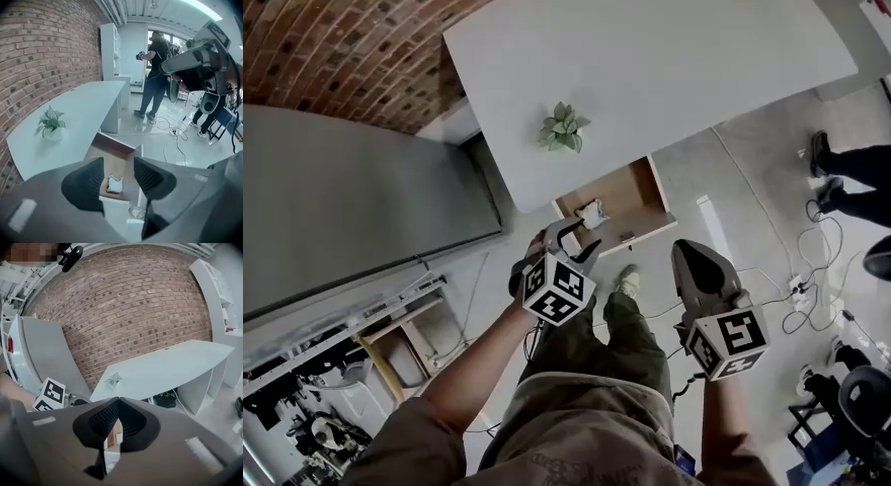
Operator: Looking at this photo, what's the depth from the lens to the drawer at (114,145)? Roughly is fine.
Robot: It's roughly 413 mm from the lens.
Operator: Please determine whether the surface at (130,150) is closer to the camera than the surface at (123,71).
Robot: yes
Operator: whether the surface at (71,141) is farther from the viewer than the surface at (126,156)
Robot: no
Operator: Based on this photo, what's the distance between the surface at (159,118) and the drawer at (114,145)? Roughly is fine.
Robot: Straight line: 1382 mm.
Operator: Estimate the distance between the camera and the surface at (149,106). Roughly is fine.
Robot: Maybe 1871 mm.
